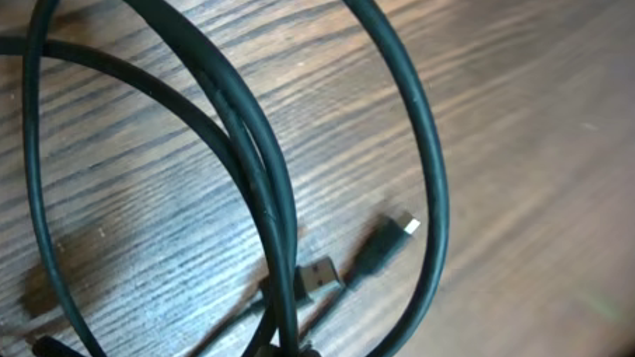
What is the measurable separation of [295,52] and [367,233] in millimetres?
83

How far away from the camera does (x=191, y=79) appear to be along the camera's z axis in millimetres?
139

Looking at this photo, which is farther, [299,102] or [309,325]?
[309,325]

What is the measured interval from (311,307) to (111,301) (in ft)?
0.268

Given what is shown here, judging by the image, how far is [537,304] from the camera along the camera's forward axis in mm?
277

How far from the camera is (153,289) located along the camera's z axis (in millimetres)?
157

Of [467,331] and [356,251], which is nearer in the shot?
[356,251]

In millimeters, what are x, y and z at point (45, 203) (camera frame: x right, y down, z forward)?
(-81, 7, 131)

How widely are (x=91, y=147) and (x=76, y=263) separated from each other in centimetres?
3.9

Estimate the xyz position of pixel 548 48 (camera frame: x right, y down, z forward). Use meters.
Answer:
(0.100, -0.056, 0.205)

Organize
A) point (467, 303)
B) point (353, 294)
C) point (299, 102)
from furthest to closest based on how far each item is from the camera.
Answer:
point (467, 303) → point (353, 294) → point (299, 102)

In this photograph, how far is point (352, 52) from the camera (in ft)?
0.531

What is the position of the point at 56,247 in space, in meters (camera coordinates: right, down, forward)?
(-0.082, 0.021, 0.137)

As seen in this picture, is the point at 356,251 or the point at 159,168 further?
the point at 356,251

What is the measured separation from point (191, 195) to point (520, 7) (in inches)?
5.87

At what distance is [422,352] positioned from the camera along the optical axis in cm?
24.2

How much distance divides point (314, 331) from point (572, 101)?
164 mm

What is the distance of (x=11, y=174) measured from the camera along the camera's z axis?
0.125 m

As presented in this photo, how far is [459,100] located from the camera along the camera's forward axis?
0.192 m

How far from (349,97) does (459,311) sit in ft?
0.465

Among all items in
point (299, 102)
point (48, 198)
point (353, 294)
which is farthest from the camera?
point (353, 294)

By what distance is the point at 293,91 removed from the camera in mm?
157

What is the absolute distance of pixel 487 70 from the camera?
7.62 inches
